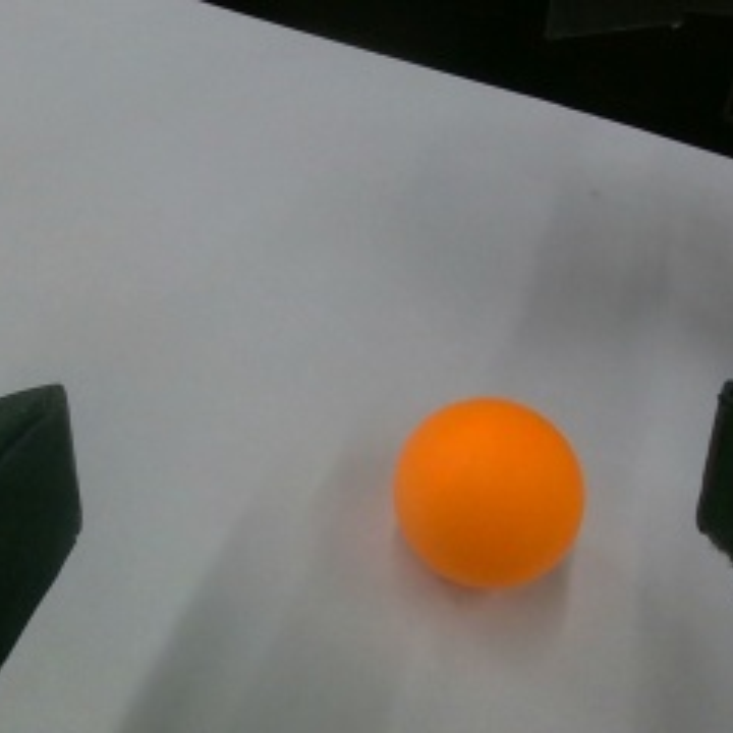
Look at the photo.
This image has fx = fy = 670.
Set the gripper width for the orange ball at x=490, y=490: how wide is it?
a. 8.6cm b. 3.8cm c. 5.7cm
b
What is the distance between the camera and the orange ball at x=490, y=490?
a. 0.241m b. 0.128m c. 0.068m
b
